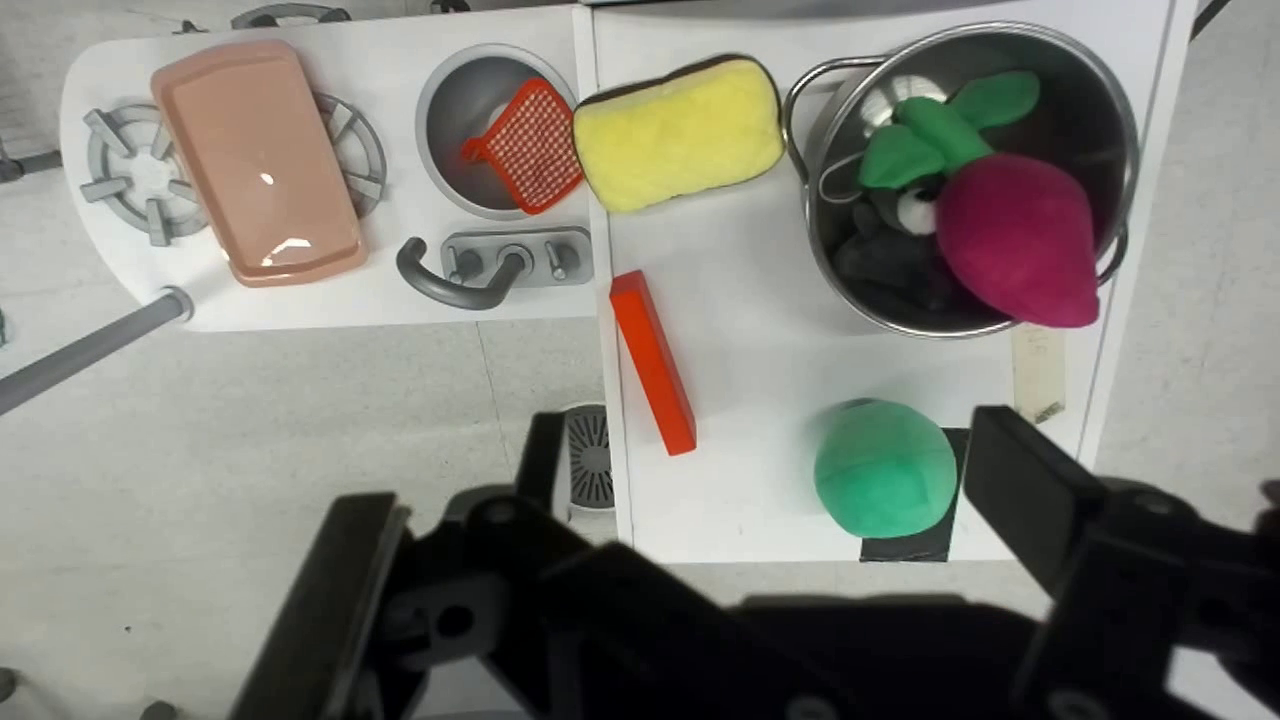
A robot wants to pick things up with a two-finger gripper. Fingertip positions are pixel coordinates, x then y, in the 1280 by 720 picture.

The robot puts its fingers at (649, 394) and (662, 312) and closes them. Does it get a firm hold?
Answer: No

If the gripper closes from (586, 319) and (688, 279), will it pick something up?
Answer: Yes

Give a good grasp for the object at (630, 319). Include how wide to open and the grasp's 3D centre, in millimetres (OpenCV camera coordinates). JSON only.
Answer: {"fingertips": [[623, 367], [692, 347]], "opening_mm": 37, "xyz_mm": [10, -1, 368]}

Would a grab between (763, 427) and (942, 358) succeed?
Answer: No

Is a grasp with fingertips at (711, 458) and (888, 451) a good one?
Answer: No

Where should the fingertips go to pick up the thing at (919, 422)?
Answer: [[795, 495], [969, 433]]

